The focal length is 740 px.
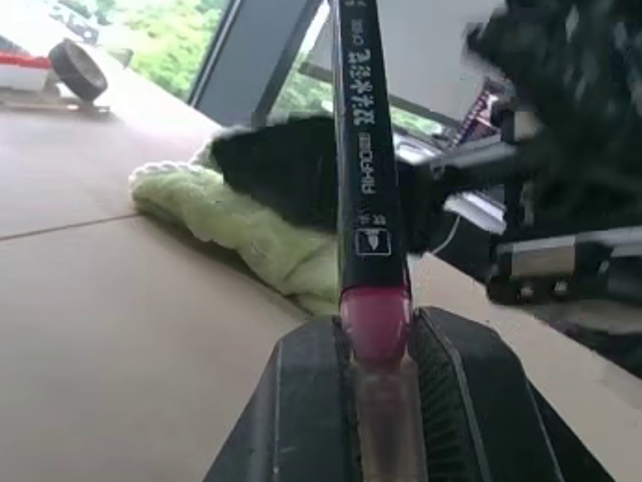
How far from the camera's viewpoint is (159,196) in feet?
1.449

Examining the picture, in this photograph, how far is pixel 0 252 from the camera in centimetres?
33.0

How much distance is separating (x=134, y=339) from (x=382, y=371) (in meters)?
0.243

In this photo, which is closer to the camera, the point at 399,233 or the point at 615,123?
the point at 399,233

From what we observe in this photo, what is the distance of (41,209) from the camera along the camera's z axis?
0.393 metres

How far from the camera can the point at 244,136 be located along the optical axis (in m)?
0.218

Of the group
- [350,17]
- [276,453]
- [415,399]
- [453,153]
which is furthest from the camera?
[453,153]

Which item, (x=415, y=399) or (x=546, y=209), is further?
(x=546, y=209)

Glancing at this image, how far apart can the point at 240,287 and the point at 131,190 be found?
0.099m

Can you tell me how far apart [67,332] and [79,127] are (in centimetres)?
29.8

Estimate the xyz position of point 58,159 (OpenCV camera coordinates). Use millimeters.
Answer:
(-171, -53, 473)

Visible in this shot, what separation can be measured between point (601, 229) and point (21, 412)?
0.188 metres

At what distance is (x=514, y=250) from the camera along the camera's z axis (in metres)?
0.180

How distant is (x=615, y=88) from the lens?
0.168 m

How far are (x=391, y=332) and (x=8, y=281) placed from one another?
0.846 ft

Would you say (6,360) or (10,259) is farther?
(10,259)

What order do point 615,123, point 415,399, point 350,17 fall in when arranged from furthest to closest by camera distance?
point 615,123 → point 350,17 → point 415,399

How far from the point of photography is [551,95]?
17.0cm

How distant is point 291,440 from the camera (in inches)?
2.64

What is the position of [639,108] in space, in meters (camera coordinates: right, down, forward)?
(0.071, -0.030, 0.165)

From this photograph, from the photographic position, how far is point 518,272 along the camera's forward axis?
172mm

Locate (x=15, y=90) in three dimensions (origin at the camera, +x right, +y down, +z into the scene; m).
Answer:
(-0.219, -0.108, 0.522)

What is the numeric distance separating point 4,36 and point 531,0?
0.449 metres
